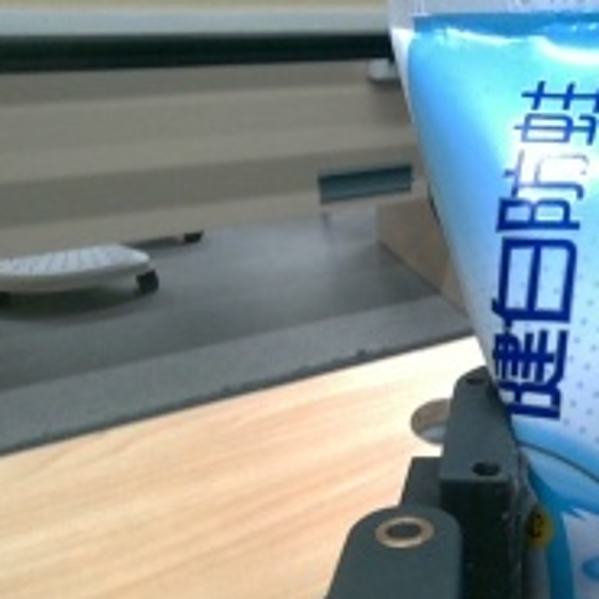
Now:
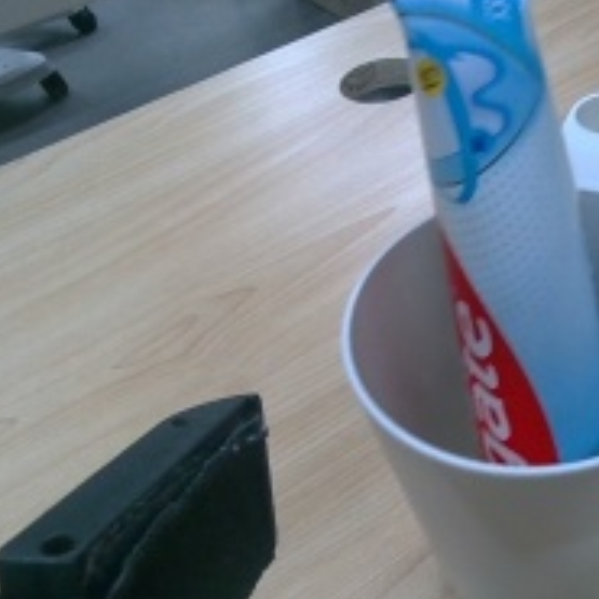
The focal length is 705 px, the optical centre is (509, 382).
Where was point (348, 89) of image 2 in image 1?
[417, 420]
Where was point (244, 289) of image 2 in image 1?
out of view
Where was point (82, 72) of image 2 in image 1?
[175, 274]
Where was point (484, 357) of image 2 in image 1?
out of view
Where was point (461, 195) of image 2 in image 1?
moved
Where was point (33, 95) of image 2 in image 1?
[127, 286]
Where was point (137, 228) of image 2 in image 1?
[189, 539]
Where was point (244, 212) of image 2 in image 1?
[295, 544]
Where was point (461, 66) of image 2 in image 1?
moved
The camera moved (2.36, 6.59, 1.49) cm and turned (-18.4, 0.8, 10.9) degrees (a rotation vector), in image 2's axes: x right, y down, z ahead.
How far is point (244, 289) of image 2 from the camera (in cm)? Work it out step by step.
Match in image 1: out of view, so can't triangulate
Estimated depth ≈ 29.2 cm
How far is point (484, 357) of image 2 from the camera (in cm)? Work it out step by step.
Match in image 1: out of view, so can't triangulate
Estimated depth ≈ 13.1 cm
